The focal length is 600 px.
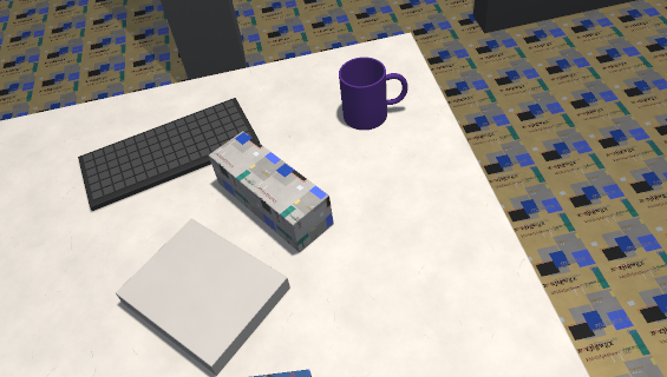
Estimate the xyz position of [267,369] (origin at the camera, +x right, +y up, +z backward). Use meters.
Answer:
(-0.086, -0.235, -0.783)

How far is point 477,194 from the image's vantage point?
3.054 feet

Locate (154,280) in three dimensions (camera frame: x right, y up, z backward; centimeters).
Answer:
(-25.5, -13.2, -84.8)

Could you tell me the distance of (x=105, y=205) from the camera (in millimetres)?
983

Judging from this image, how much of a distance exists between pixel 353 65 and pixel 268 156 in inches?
9.10

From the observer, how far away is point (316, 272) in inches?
34.19

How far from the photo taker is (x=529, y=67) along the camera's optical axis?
2.418m

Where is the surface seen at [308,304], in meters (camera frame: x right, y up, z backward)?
(-0.035, -0.161, -0.837)

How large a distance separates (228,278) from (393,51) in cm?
58.2

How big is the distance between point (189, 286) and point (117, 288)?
5.00 inches

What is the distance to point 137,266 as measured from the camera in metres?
0.903

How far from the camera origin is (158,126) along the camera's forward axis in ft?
3.534

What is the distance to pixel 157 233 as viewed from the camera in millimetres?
939

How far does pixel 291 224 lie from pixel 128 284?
0.248 meters

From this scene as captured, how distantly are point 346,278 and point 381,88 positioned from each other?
32.7 centimetres

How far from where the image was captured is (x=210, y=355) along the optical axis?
769 millimetres

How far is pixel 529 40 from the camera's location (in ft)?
8.285

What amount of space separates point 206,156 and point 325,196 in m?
0.264
